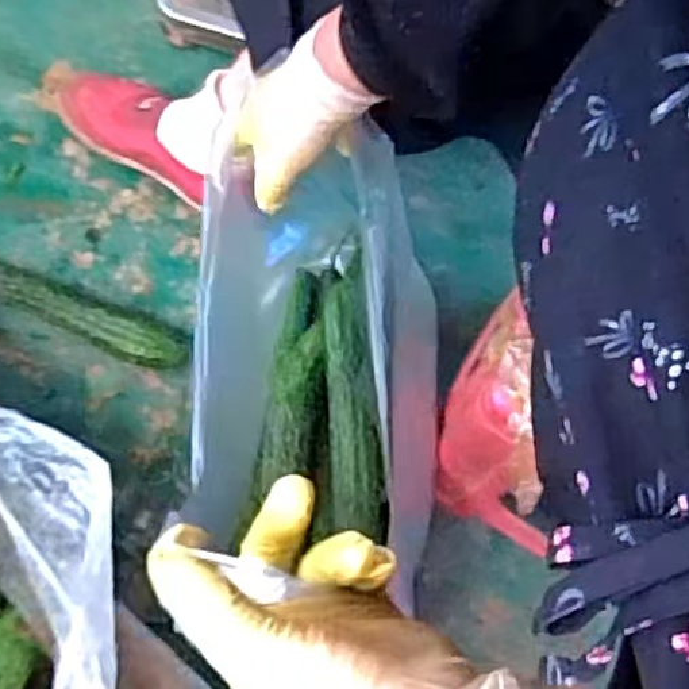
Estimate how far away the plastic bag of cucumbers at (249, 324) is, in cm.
77.2
